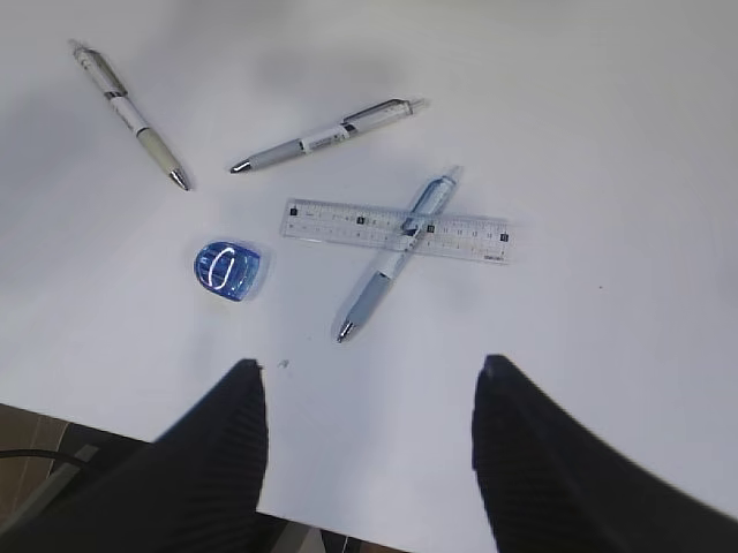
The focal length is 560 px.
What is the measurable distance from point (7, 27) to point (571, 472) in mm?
519

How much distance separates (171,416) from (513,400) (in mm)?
347

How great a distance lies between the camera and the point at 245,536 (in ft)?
0.34

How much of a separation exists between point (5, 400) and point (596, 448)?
1.428 feet

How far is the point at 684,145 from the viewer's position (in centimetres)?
40.1

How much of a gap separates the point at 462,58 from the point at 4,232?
0.36 m

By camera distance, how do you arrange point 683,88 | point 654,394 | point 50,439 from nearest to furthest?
1. point 654,394
2. point 683,88
3. point 50,439

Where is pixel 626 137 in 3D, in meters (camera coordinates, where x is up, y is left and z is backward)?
(0.083, -0.181, -0.403)

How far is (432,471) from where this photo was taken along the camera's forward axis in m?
0.38

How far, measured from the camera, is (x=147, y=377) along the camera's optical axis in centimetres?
39.5

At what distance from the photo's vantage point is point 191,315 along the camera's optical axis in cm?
40.0

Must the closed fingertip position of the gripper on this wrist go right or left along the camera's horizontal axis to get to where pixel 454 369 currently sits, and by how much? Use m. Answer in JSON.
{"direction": "right", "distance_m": 0.058}

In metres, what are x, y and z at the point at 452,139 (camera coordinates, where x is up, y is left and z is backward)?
(0.083, -0.059, -0.409)

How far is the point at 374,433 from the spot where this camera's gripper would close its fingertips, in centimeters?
27.7

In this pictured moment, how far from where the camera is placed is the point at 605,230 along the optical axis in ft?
1.29

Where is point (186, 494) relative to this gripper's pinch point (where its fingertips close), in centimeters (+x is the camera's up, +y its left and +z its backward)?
(-0.5, 2.2, 4.9)

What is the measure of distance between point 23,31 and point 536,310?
43.8 cm

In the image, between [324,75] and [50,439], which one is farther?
[50,439]

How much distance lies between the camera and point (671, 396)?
37.6 cm

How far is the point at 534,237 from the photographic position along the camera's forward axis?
0.40 metres

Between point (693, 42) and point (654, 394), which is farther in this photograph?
point (693, 42)

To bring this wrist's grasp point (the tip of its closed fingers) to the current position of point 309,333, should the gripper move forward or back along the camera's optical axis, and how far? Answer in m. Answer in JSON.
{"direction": "forward", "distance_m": 0.272}

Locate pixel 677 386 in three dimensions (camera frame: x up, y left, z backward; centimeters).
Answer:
(-8.7, -20.2, -37.7)

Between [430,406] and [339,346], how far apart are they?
7.4cm

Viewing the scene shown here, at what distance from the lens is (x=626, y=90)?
409 mm

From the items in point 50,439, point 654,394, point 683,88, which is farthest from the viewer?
point 50,439
